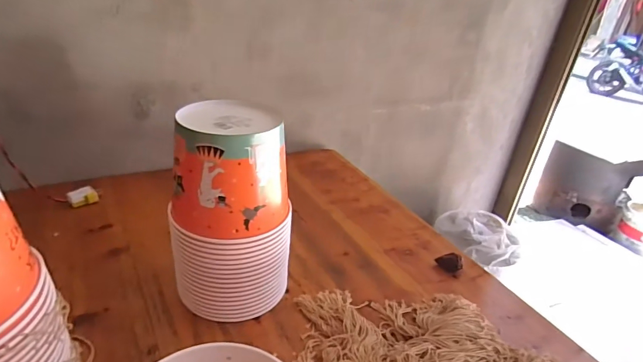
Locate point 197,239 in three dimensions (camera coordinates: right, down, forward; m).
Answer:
(-0.157, 0.073, 0.502)

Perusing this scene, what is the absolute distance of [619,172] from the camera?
2.394 meters

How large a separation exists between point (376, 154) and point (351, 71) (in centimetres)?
31.1

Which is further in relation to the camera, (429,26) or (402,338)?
(429,26)

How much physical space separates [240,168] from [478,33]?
38.86 inches

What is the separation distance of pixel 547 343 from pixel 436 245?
22.9cm

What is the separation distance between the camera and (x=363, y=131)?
3.826 feet

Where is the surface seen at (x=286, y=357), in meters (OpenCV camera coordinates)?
(-0.045, 0.227, 0.512)

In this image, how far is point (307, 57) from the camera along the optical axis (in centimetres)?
94.5

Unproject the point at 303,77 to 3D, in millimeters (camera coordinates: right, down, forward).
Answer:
(-45, -250, 965)

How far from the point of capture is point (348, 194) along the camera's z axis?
0.862 m

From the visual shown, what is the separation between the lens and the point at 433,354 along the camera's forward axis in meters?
0.483

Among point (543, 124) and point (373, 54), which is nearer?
point (373, 54)

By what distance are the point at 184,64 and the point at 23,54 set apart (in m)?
0.265

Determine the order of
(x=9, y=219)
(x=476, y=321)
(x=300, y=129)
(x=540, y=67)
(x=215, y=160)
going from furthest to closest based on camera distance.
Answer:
(x=540, y=67)
(x=300, y=129)
(x=476, y=321)
(x=215, y=160)
(x=9, y=219)

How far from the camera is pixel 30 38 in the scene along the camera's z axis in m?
0.664

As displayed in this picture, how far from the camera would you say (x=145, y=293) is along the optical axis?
57.5cm

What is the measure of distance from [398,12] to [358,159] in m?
0.403

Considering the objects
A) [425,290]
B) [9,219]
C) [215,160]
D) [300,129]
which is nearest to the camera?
[9,219]

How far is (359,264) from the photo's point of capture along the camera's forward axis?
0.679 metres

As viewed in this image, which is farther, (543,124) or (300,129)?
(543,124)

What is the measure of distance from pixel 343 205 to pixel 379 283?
0.214 m

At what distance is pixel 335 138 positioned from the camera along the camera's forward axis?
1086 mm
